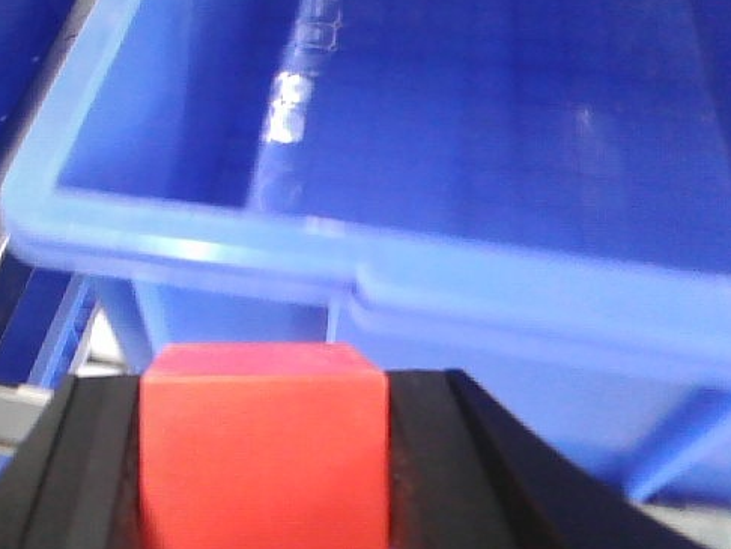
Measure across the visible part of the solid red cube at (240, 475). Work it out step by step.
True size: about 3.2 cm
Endpoints: (142, 475), (387, 475)
Apparent size = 387 - 142 = 245 px
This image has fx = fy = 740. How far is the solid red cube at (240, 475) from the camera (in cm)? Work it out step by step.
Distance = focal length * true size / apparent size = 740 * 3.2 / 245 = 9.7 cm
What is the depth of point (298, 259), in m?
0.22
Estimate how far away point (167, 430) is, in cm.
9.5
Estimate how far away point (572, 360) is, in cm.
21.6
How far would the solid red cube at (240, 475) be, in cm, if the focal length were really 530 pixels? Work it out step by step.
Distance = focal length * true size / apparent size = 530 * 3.2 / 245 = 6.9 cm
